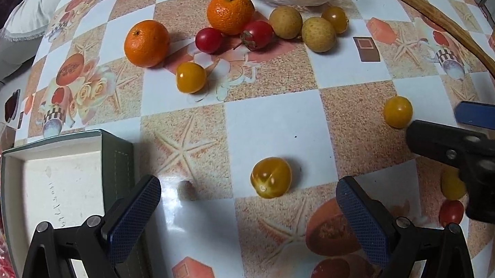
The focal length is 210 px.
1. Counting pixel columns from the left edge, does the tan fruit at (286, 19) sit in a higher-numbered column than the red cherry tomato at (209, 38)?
yes
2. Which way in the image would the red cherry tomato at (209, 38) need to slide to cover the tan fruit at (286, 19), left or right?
right
